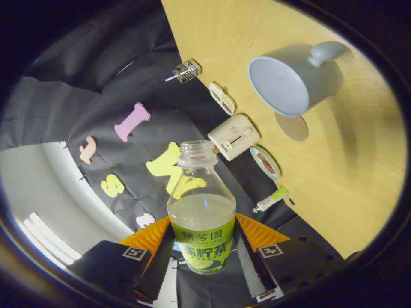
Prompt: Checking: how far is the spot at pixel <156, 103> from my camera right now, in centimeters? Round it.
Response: 78 cm

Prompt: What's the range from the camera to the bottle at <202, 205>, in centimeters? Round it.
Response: 10 cm

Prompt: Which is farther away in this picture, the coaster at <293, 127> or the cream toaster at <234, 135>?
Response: the cream toaster

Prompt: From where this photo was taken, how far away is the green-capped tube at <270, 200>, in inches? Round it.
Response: 22 in

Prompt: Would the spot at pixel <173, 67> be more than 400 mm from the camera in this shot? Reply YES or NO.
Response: YES

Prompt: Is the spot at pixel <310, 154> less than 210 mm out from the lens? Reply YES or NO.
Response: NO

